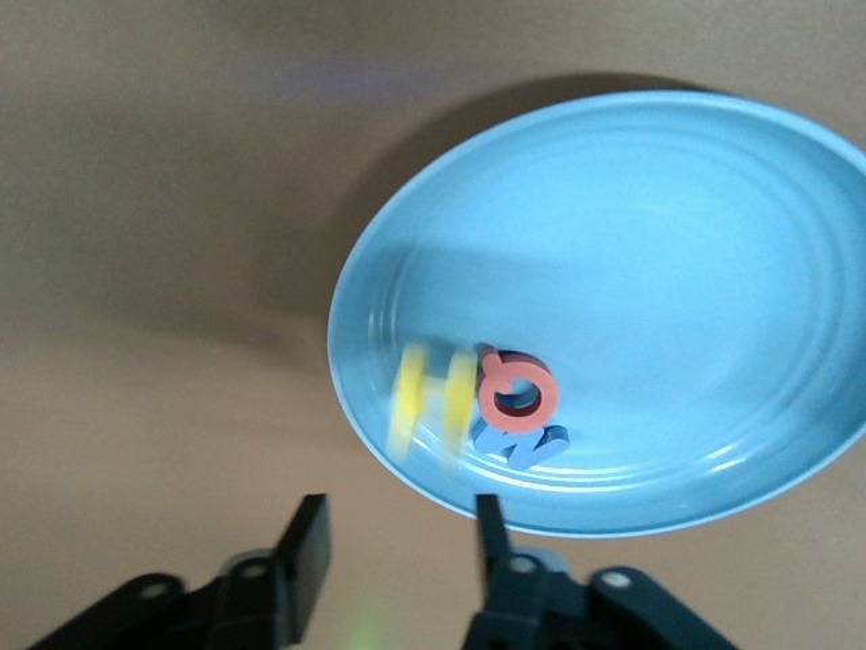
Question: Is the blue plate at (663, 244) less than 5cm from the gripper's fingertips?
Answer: no

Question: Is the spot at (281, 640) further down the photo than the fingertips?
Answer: yes

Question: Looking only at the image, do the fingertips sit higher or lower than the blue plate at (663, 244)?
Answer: lower

